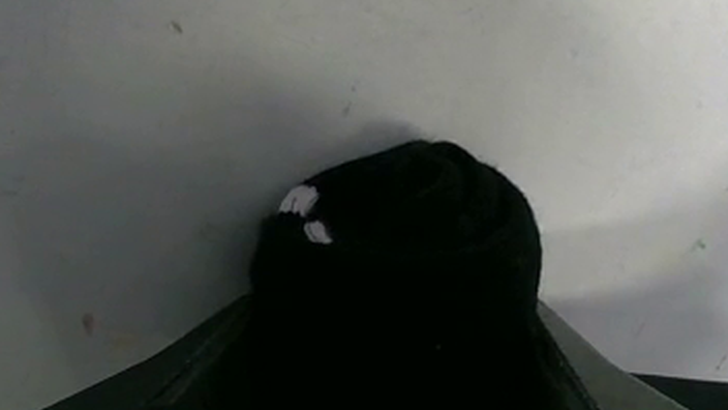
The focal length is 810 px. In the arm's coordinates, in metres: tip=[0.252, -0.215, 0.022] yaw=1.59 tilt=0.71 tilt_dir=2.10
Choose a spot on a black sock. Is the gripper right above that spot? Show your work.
Black sock: pixel (393, 272)
Spot straight below the gripper: (388, 310)
Error right in the picture ≈ -0.004 m
Error up in the picture ≈ 0.015 m
Picture right, in the arm's axes = (cos(yaw), sin(yaw)) = (cos(1.59), sin(1.59)) = (-0.019, 1.000)
Picture up, in the arm's axes = (-sin(yaw), cos(yaw)) = (-1.000, -0.019)
Move = error right · picture right + error up · picture up = -0.004 · (-0.019, 1.000) + 0.015 · (-1.000, -0.019) = (-0.015, -0.004) m
Target = tip + move = (0.252, -0.215) + (-0.015, -0.004) = (0.237, -0.219) m
Length of the move = √((-0.015)² + (-0.004)²) = 0.016 m
Lined up (within 0.02 m)? 0.016 < 0.02, so yes
